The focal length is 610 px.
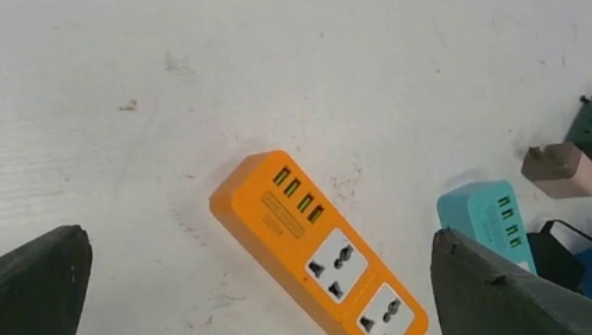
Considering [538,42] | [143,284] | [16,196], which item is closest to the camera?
[16,196]

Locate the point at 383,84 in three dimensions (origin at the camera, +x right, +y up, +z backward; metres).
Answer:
(0.063, 0.060, -0.437)

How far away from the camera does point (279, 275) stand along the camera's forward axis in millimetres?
365

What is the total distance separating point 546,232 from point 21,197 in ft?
1.252

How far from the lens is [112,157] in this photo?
13.22 inches

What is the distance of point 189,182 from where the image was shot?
357mm

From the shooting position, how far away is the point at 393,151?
0.436 metres

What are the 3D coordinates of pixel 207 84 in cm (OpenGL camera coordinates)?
(-5.4, 5.1, -36.9)

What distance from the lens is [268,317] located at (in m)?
0.373

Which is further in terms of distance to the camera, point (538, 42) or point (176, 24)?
point (538, 42)

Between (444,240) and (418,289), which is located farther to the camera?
(418,289)

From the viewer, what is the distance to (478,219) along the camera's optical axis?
1.400ft

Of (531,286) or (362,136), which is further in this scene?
(362,136)

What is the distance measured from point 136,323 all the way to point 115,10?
0.584 feet

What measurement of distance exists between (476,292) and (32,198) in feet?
0.861

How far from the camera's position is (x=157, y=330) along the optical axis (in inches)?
13.31

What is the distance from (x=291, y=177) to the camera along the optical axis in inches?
13.96

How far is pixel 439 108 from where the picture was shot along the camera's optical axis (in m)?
0.462

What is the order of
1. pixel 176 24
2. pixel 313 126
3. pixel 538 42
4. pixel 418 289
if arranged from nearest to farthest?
pixel 176 24
pixel 313 126
pixel 418 289
pixel 538 42

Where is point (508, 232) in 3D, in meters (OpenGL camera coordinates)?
(0.154, -0.047, -0.441)

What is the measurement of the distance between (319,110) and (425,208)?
0.363 ft

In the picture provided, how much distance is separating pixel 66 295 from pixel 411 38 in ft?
1.224

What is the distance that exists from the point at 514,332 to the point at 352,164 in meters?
0.321
